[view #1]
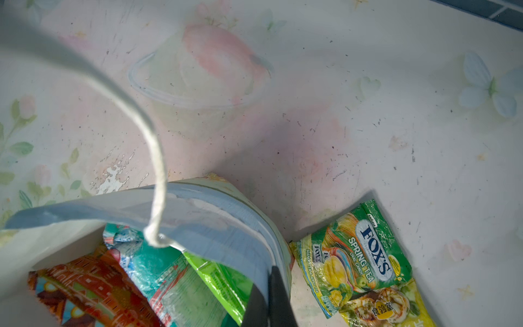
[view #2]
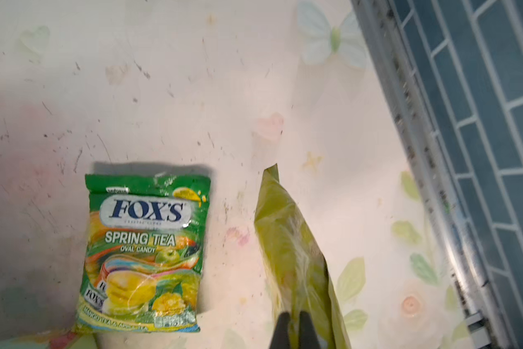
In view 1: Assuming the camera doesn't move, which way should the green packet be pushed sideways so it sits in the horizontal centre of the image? Left
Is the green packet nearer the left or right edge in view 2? Left
